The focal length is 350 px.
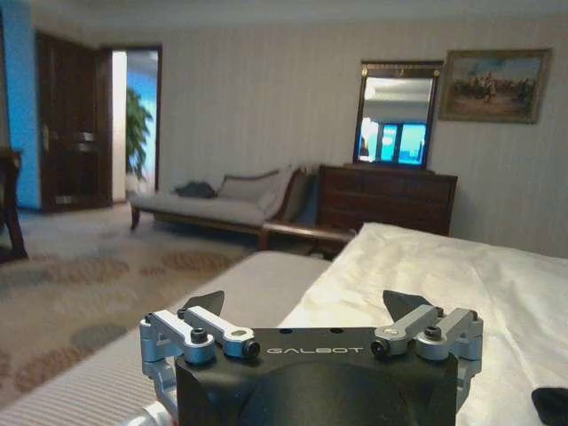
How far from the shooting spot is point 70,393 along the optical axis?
0.64 meters

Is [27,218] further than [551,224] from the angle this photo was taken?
Yes

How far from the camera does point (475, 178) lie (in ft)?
10.37

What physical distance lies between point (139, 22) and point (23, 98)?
1.51 m

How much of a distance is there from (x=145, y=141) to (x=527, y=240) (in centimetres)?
494.0

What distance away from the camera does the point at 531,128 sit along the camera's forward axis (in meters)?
2.98

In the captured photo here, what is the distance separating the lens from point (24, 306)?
182.8 centimetres

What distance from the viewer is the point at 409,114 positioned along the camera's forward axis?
127.23 inches

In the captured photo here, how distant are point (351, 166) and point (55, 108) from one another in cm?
322.4

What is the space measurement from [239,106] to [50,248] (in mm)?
2230

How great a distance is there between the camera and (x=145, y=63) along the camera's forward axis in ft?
14.22

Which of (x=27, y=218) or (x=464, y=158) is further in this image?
(x=27, y=218)

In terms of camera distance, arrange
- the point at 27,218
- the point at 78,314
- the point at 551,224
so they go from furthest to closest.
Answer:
the point at 27,218, the point at 551,224, the point at 78,314

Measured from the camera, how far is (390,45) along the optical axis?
10.602ft

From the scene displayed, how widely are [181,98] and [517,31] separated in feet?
10.83

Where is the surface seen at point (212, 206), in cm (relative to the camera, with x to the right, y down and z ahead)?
(-68.4, -10.1, 328.9)

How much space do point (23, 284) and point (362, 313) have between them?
7.342 ft

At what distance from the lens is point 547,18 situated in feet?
9.34

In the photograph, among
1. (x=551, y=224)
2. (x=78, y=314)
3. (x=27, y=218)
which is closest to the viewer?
(x=78, y=314)

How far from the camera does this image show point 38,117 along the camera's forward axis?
11.934 feet

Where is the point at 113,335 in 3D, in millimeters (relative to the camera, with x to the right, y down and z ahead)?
(-820, 562, 1654)

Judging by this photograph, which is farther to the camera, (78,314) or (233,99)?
(233,99)

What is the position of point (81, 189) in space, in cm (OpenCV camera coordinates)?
(-246.0, -33.2, 418.9)
